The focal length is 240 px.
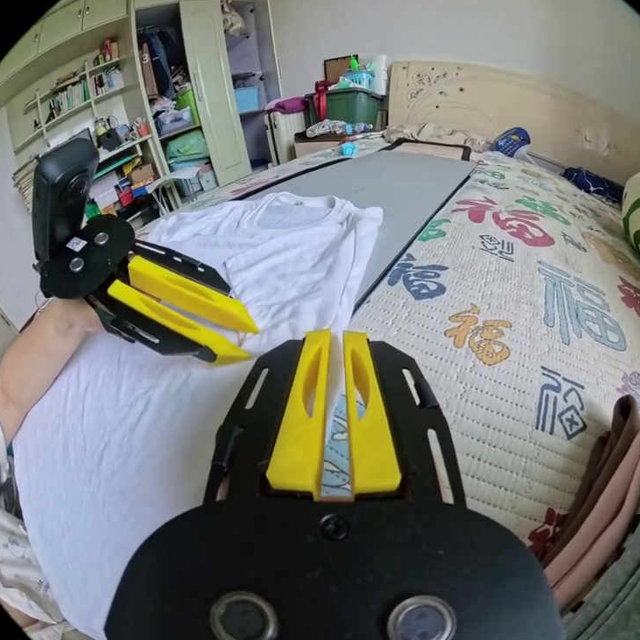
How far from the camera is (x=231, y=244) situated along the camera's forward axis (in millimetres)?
399

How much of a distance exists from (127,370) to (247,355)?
16.6 centimetres

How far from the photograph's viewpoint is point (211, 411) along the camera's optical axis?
0.631ft

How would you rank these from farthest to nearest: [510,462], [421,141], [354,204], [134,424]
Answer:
[421,141] → [354,204] → [134,424] → [510,462]

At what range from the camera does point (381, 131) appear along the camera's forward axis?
4.836 feet

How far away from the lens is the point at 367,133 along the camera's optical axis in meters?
1.409

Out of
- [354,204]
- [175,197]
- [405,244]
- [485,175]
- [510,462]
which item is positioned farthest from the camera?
[175,197]

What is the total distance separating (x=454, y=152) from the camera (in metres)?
1.011

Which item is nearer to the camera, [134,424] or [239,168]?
[134,424]

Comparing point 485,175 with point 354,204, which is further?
point 485,175

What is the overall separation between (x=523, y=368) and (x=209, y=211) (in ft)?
2.205

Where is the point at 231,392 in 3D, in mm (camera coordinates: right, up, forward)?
(-78, -62, 203)

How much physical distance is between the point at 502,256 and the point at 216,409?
0.423 metres

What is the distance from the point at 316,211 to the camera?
1.456ft

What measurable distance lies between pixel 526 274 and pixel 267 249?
38.1cm

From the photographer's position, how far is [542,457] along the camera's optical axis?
0.124 meters

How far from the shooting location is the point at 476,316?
0.771 feet

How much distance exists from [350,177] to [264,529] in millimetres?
775

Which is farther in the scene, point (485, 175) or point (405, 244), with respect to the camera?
point (485, 175)

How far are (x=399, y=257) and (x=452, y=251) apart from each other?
0.086 meters

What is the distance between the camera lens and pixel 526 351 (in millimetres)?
193

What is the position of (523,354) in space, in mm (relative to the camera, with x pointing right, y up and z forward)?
(203, -31, 192)

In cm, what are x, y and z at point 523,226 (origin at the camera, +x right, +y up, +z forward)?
(40.4, 19.8, 37.1)
